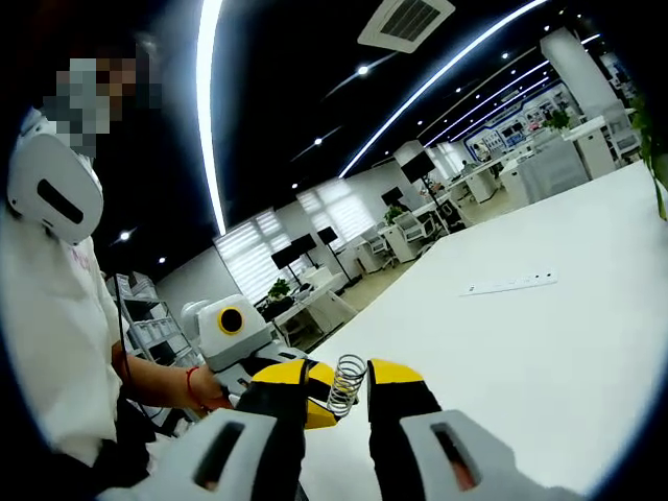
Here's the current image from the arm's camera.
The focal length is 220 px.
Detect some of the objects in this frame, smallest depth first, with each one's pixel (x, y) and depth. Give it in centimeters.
1. white desk: [328, 310]; 311.7 cm
2. green potted plant: [278, 291]; 316.1 cm
3. black monitor: [422, 165]; 321.3 cm
4. white office chair: [409, 224]; 368.5 cm
5. green potted plant: [395, 211]; 415.6 cm
6. white window blind: [246, 251]; 459.4 cm
7. white office chair: [379, 246]; 460.8 cm
8. black monitor: [284, 257]; 461.8 cm
9. black monitor: [303, 244]; 485.7 cm
10. black monitor: [327, 235]; 513.5 cm
11. black monitor: [390, 197]; 550.1 cm
12. white window blind: [334, 204]; 555.8 cm

